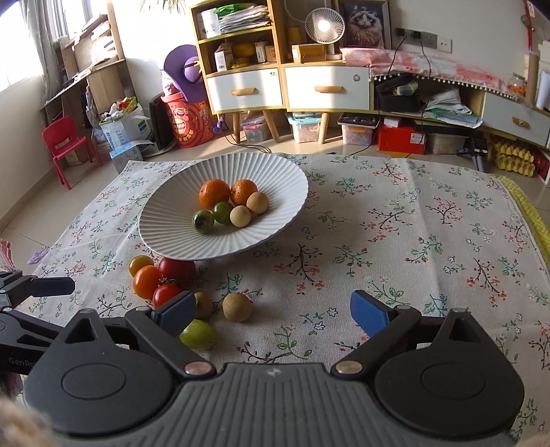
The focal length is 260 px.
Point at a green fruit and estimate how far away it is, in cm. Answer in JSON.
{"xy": [203, 219], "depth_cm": 28.3}
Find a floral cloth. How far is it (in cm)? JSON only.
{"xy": [434, 238], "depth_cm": 24.5}
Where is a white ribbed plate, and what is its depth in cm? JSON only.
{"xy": [167, 230], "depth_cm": 28.8}
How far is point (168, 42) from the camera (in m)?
1.16
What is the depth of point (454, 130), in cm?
87.5
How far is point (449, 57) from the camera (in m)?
0.82
